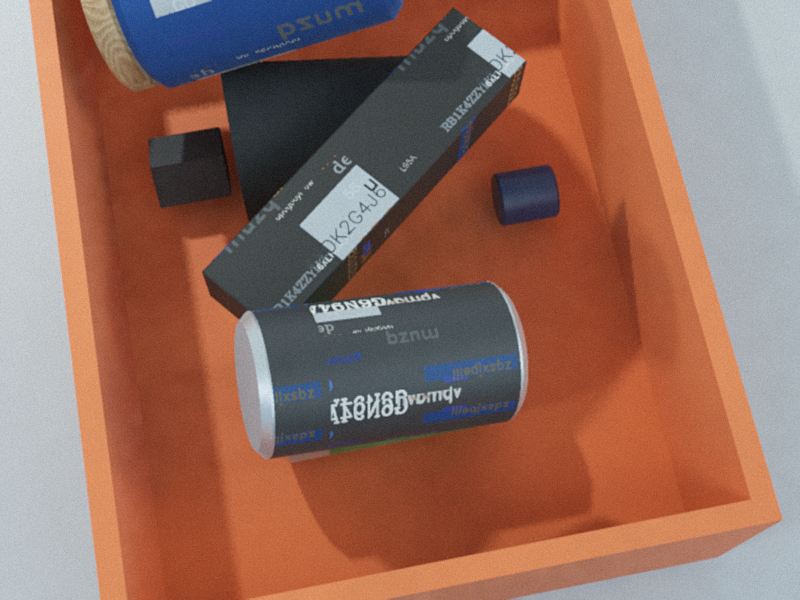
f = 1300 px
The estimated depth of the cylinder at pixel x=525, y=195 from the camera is 720 mm.
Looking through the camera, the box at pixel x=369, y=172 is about 631 mm away.
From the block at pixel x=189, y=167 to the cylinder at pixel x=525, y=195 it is 187 mm.
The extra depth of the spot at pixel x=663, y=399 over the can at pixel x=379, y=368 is 137 mm.
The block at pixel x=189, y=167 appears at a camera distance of 716 mm.
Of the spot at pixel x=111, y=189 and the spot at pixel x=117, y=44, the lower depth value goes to the spot at pixel x=117, y=44.
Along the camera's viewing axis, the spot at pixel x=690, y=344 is 626 mm out.
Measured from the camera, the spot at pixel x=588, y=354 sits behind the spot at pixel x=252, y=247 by 103 mm.
